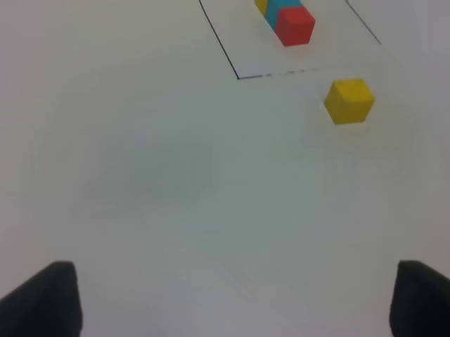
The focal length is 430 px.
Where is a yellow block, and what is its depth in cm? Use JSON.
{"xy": [350, 100], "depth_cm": 48.8}
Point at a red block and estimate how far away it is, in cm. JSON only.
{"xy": [296, 22], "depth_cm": 58.4}
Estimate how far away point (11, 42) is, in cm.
55.9
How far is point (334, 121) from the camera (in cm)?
51.4
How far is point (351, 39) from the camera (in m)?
0.625
